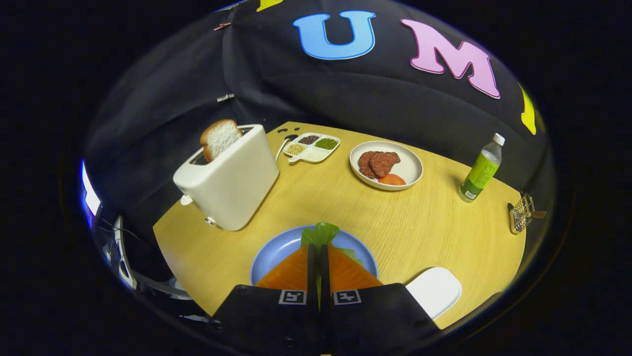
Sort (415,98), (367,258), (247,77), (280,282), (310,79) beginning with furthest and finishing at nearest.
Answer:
1. (247,77)
2. (310,79)
3. (415,98)
4. (367,258)
5. (280,282)

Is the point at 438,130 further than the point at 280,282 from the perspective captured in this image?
Yes

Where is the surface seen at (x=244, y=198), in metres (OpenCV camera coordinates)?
(-0.149, 0.031, 0.291)

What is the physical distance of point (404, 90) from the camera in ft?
1.322

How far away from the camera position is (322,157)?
0.450 meters

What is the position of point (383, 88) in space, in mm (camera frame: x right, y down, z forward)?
(217, -382, 435)

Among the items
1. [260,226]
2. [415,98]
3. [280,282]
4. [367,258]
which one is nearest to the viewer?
[280,282]

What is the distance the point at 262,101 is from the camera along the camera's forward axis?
29.13 inches

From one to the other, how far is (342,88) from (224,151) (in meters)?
0.510

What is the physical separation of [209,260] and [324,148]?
46.4 cm

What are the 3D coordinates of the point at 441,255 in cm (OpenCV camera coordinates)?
(22.8, 15.3, 21.2)

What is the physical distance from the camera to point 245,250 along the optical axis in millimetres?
266

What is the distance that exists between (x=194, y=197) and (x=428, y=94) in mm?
689

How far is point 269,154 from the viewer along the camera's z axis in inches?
13.92

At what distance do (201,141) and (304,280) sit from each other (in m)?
0.286

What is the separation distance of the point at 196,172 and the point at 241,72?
2.759 feet

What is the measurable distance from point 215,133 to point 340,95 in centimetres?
50.1

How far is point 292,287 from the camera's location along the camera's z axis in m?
0.075

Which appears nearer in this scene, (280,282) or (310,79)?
(280,282)

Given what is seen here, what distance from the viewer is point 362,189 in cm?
36.8

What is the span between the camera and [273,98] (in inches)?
27.89

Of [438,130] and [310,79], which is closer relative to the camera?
[438,130]

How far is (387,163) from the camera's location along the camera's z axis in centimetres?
39.0
